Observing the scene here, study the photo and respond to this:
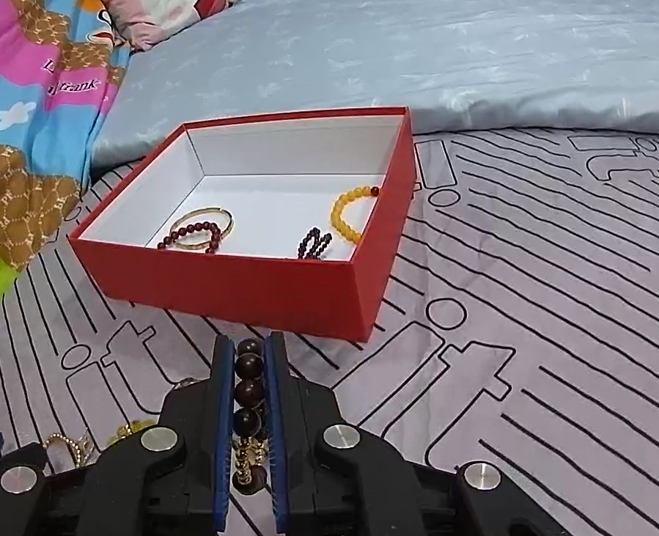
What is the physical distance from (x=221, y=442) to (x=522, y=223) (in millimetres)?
301

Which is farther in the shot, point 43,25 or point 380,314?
point 43,25

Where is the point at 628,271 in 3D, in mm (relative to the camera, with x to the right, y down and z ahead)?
(208, 6, 264)

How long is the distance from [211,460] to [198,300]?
0.238 meters

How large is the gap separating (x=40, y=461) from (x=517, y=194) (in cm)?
38.9

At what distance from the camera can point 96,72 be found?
62.5 cm

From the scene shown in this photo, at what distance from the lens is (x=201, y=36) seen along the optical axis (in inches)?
31.83

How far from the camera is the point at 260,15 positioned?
83.9cm

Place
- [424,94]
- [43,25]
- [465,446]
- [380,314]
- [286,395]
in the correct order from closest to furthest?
[286,395] < [465,446] < [380,314] < [424,94] < [43,25]

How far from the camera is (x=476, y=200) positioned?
34.8cm

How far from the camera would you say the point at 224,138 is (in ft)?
1.388

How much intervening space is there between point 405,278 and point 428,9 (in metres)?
0.582

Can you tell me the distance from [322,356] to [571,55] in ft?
1.554

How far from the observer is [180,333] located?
1.005ft

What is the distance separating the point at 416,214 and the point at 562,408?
19.0 centimetres

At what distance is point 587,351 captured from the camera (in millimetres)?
233

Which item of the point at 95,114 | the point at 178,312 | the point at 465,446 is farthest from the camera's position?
the point at 95,114

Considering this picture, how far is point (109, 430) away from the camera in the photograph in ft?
0.835

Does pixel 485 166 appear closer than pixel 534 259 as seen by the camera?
No

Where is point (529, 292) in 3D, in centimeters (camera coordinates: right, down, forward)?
(13.0, 1.7, 27.5)

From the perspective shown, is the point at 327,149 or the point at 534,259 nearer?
the point at 534,259

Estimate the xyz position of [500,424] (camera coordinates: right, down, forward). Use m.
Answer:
(0.092, 0.082, 0.218)

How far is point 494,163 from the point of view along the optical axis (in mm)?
381
